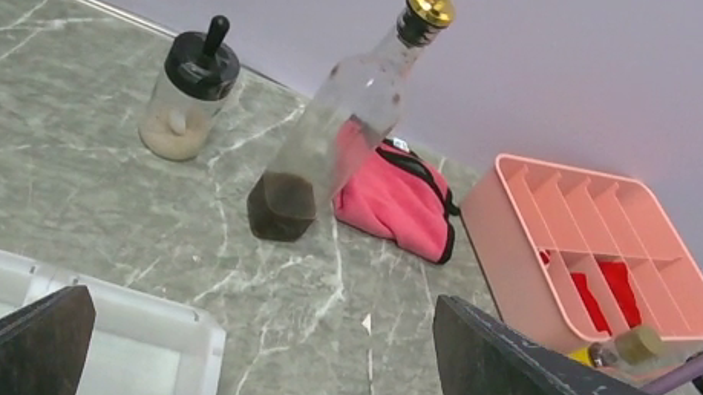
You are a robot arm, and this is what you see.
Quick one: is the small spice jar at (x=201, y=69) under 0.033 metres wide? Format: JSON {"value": false}
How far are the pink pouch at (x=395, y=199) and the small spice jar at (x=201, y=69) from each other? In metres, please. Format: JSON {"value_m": 0.274}
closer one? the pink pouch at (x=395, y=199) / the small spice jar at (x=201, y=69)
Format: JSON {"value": "small spice jar"}
